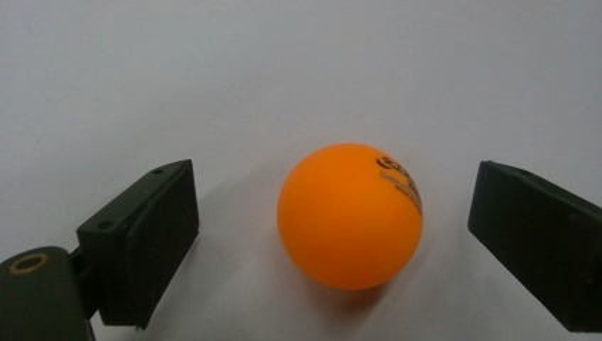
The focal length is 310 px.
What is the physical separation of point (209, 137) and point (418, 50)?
0.378 feet

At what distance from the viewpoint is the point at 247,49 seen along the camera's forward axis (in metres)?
0.147

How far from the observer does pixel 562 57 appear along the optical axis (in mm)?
169

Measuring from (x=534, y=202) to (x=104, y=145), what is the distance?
0.138m

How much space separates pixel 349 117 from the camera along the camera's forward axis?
0.438ft

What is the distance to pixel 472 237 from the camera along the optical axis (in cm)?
11.1

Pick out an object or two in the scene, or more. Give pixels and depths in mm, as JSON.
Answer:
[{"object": "ball", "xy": [349, 215], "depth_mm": 73}]

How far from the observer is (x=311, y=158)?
84 millimetres

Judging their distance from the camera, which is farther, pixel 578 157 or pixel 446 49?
pixel 446 49

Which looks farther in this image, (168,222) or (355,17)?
(355,17)

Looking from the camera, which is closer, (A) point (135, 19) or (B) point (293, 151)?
(B) point (293, 151)

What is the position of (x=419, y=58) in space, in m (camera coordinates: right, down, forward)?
(0.060, -0.057, 0.156)

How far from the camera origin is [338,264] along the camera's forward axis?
7.8 cm

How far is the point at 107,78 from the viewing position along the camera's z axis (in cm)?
13.1

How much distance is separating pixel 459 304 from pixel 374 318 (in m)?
0.029

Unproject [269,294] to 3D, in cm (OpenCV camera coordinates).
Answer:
(-1.0, 3.8, 9.5)

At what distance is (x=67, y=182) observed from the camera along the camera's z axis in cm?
10.7

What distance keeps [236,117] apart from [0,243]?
0.284ft
